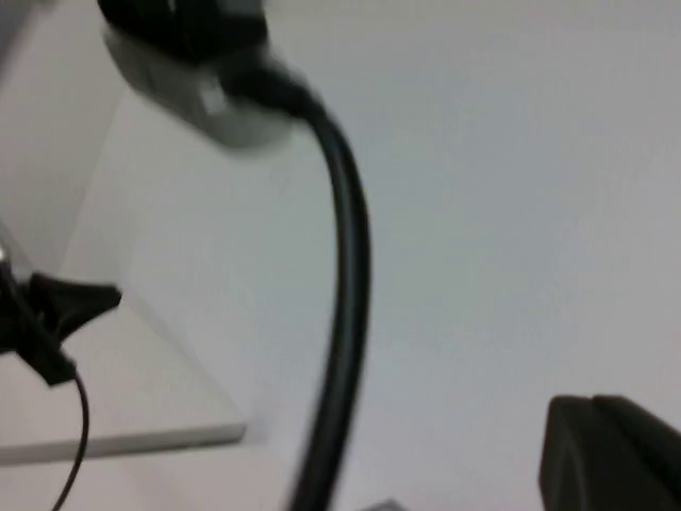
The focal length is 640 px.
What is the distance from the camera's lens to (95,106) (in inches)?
42.49

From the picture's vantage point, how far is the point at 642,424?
0.335 ft

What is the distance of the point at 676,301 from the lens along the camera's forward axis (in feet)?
1.846

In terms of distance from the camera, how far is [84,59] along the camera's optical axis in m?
1.070

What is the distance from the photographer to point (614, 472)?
3.46 inches

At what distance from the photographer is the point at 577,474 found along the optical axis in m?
0.097

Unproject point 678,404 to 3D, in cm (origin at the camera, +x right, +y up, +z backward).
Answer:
(28.2, -11.2, -54.1)

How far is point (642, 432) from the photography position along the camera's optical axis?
99 millimetres

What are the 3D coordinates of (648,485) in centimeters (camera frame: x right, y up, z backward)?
(4.0, -2.8, -8.5)

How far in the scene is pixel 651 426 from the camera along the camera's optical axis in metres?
0.101

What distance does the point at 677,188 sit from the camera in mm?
591
